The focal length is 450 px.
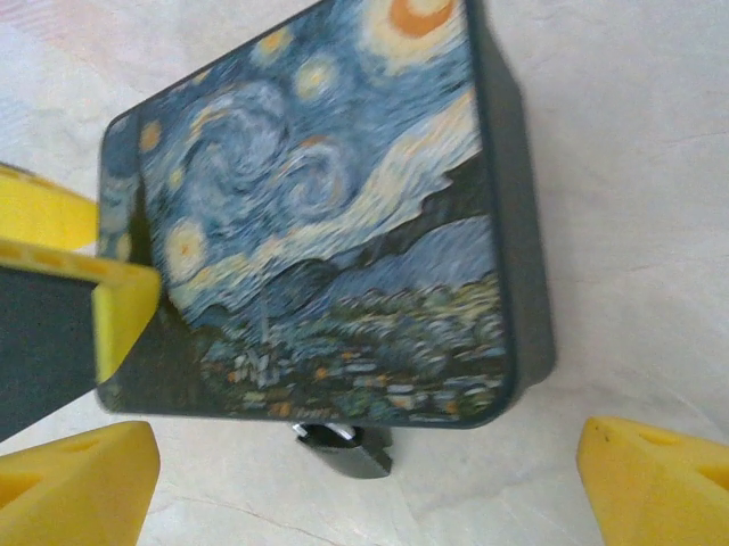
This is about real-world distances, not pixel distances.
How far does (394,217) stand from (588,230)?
8.5cm

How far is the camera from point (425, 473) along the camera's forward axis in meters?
0.184

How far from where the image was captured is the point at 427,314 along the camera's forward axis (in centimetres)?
11.0

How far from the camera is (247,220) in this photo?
14.6cm

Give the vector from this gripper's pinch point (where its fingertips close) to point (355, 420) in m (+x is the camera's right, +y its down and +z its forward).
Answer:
(-0.002, 0.003, 0.025)

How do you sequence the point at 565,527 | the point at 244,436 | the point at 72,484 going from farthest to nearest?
1. the point at 244,436
2. the point at 565,527
3. the point at 72,484

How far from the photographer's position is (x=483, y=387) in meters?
0.101

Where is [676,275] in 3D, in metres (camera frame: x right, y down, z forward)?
(0.104, 0.000, 0.145)

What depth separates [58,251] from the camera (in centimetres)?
13.6

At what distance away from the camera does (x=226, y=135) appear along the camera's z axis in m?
0.156

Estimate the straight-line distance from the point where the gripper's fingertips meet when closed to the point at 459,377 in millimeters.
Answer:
27

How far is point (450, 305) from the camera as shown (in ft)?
0.350

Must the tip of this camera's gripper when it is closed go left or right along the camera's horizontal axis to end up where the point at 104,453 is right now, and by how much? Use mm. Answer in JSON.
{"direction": "left", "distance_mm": 46}

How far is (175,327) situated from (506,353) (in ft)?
0.380

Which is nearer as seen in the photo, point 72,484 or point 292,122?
point 72,484

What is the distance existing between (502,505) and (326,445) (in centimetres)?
7.0

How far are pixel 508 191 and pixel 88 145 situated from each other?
0.369m

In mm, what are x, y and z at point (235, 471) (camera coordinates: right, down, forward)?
(-67, 106, 240)

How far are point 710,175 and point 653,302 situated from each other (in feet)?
0.144

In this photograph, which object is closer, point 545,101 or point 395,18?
point 395,18

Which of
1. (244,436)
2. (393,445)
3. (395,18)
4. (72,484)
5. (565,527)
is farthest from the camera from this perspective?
(244,436)

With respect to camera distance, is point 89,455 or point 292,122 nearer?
point 89,455

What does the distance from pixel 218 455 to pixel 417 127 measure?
213mm

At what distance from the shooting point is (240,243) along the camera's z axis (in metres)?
0.147

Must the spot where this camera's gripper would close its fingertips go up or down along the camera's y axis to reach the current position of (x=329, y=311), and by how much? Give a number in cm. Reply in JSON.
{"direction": "up", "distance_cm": 2.5}

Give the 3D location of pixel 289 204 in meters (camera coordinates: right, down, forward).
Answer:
(-0.021, -0.022, 0.137)

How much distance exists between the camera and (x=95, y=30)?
0.377 meters
